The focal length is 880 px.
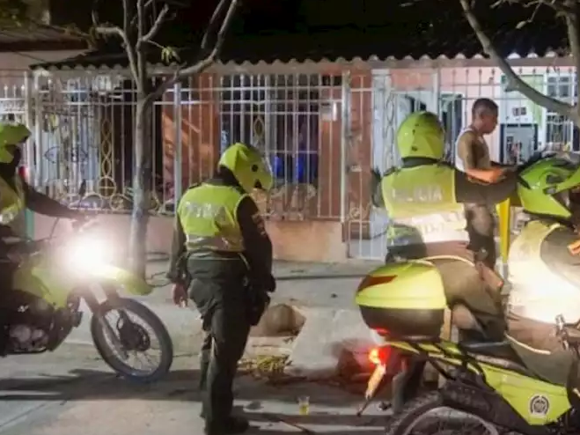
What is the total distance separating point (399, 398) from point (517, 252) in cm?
132

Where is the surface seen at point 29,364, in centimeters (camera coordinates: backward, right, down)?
(-723, -208, 117)

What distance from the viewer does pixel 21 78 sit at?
43.6ft

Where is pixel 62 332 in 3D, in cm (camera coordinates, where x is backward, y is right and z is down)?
(-640, -161, 82)

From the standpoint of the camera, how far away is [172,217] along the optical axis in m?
11.1

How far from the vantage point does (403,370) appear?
476cm

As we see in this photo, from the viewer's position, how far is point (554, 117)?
9.80 metres

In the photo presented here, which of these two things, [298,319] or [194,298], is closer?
[194,298]

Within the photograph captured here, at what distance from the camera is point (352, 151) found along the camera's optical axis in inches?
413

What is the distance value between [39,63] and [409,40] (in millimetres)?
5284

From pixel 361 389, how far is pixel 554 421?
2.55 metres

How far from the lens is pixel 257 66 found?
34.3ft

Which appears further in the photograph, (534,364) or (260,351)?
(260,351)

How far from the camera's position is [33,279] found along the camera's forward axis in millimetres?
6235

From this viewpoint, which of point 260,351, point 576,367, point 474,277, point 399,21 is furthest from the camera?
point 399,21

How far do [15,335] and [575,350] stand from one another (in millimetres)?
3986

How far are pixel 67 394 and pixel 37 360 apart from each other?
118 cm

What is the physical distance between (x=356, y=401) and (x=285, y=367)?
3.04 feet

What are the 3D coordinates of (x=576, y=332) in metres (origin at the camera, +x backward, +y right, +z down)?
(-3.81, 1.26, 0.50)

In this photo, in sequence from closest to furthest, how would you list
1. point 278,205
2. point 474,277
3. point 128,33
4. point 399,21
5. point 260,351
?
1. point 474,277
2. point 260,351
3. point 128,33
4. point 278,205
5. point 399,21

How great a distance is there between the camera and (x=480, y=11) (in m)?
12.0

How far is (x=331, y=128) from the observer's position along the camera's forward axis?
419 inches

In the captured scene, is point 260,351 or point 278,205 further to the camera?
point 278,205
